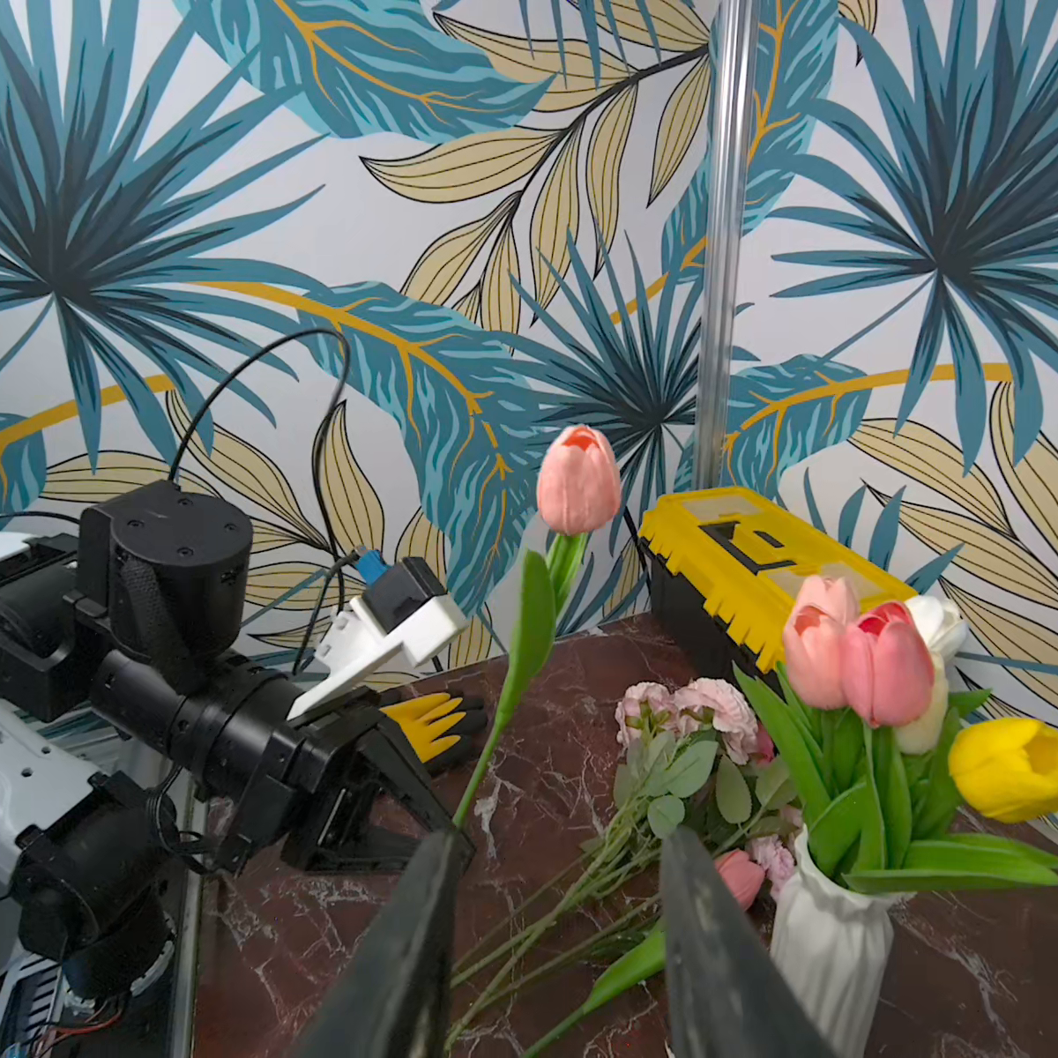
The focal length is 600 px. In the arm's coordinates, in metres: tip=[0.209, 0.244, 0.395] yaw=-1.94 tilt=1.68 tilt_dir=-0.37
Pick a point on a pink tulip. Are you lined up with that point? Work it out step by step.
Pink tulip: pixel (579, 481)
Where the gripper would land if it went straight down: below the picture
Offset right in the picture ≈ 0.006 m
Offset up in the picture ≈ 0.136 m
Picture right, in the arm's axes = (cos(yaw), sin(yaw)) = (cos(-1.94), sin(-1.94)) = (-0.361, -0.933)
Picture up, in the arm's axes = (-sin(yaw), cos(yaw)) = (0.933, -0.361)
Move = offset right · picture right + offset up · picture up = 0.006 · (-0.361, -0.933) + 0.136 · (0.933, -0.361) = (0.125, -0.055) m
New position = tip + move = (0.209, 0.244) + (0.125, -0.055) = (0.334, 0.189) m
Length of the move = √(0.125² + (-0.055)²) = 0.137 m
Lined up (within 0.02 m)? 0.137 ≥ 0.02, so no
